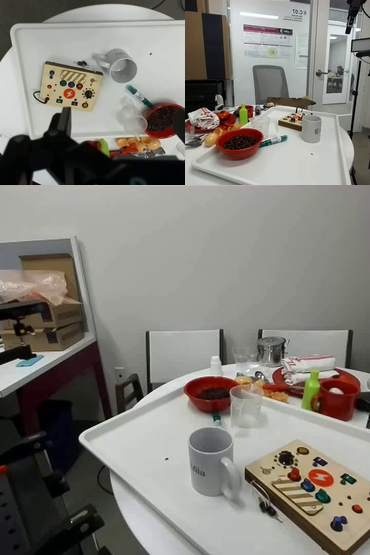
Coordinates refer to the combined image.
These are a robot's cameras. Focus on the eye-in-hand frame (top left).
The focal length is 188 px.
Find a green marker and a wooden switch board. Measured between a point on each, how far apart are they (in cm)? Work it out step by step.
Green marker: pixel (139, 96), depth ≈ 67.4 cm
Wooden switch board: pixel (55, 96), depth ≈ 65.0 cm
Offset across the image ≈ 29.7 cm
Depth offset = 67.4 − 65.0 = 2.4 cm
Total distance = √(offset across the image² + depth offset²) = √(29.7² + 2.4²) = 29.8 cm
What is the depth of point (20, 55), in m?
0.600
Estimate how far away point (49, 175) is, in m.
0.881
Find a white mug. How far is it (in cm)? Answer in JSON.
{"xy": [114, 57], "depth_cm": 56.0}
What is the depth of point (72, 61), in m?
0.625
